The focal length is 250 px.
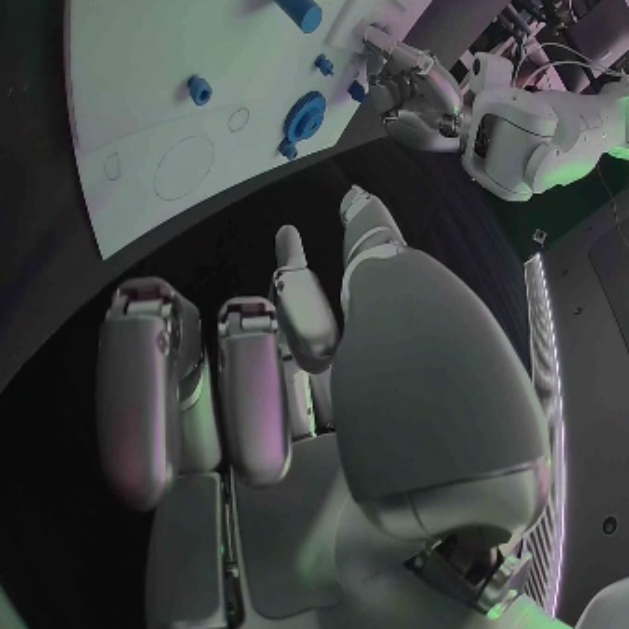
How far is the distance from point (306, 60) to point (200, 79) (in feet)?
0.409

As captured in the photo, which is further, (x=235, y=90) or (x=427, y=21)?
(x=427, y=21)

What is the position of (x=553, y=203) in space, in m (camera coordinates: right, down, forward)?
(2.376, -0.857, 1.643)

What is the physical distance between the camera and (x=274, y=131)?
10.07 inches

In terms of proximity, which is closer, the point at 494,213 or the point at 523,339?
the point at 523,339

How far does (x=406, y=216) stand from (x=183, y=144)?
3.517ft

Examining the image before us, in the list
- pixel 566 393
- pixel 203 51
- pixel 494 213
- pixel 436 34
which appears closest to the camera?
pixel 203 51

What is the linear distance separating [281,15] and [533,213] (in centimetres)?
281.8

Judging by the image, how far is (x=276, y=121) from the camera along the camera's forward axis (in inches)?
9.64

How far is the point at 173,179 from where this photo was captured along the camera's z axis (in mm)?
195

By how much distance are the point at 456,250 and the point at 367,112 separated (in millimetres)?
1104

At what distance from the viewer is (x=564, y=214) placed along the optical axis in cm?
160.9

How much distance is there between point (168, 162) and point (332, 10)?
0.176m

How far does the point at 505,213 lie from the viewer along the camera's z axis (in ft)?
6.279

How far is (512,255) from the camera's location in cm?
189.2

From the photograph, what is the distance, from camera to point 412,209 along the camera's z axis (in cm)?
112.0

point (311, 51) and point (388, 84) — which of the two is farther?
point (388, 84)

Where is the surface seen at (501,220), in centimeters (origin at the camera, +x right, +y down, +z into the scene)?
(185.0, -73.3, 195.3)

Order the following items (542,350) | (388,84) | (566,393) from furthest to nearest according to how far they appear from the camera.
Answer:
(542,350) → (566,393) → (388,84)

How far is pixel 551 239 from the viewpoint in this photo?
174.8cm

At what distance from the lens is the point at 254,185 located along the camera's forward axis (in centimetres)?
32.5

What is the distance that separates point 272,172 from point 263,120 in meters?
0.111

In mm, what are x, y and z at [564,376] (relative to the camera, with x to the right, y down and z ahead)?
(1515, 364, 1027)
